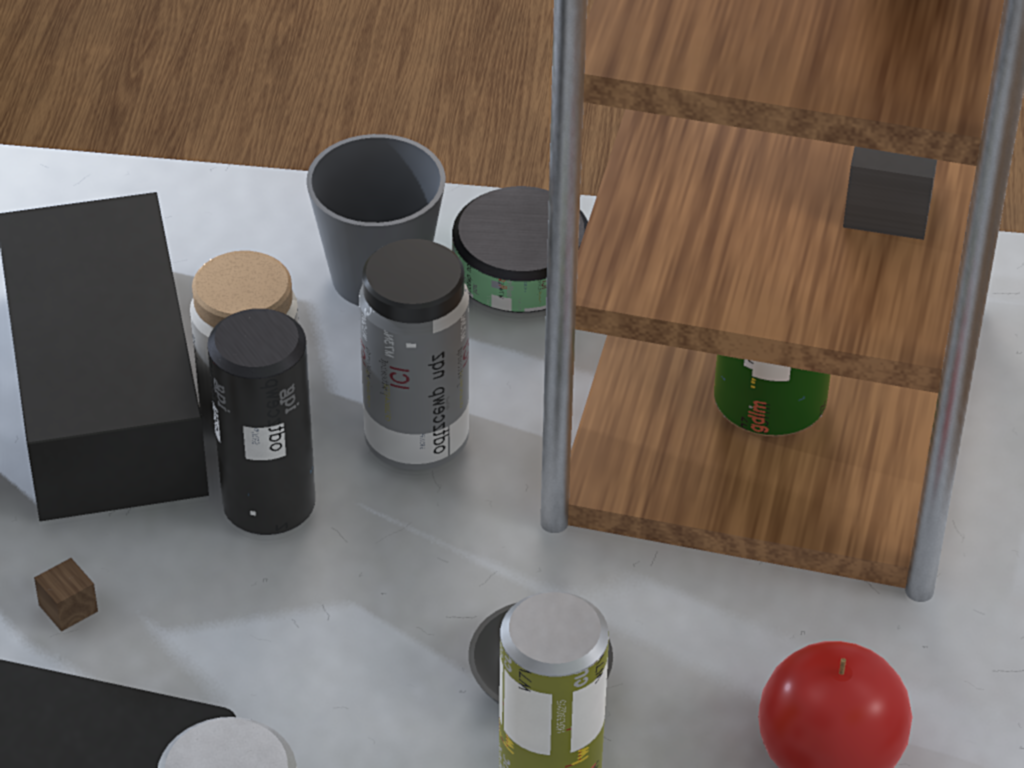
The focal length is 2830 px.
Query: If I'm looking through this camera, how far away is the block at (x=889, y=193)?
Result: Roughly 1.50 metres from the viewpoint.
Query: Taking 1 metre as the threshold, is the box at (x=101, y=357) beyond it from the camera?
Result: yep
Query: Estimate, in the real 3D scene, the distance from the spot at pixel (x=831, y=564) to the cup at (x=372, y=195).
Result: They're about 0.38 metres apart.
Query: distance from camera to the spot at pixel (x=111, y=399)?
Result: Around 1.58 metres.
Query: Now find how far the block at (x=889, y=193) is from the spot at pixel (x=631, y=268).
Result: Just about 0.14 metres.
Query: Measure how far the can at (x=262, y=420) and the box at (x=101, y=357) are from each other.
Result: I get 0.13 metres.
